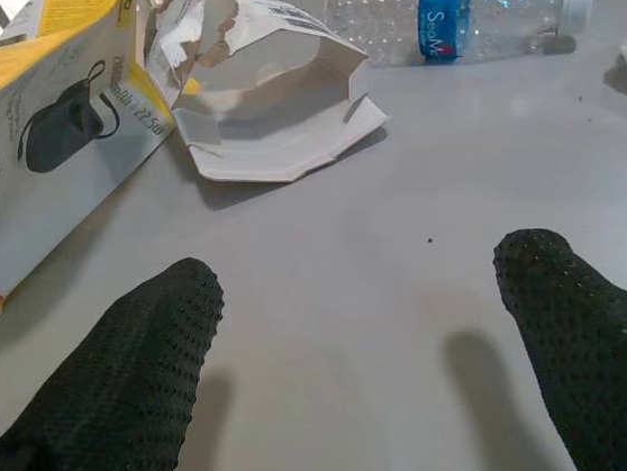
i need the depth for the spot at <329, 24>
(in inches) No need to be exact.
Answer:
I'd estimate 12 inches.
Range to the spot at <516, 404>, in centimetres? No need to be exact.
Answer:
Maybe 11 centimetres.
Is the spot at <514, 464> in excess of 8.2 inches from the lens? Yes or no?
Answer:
no
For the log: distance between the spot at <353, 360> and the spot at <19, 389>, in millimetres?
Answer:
Best guess: 112 millimetres.
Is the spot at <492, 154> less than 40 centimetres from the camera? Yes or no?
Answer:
yes
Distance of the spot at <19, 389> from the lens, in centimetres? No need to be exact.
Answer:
15 centimetres from the camera.
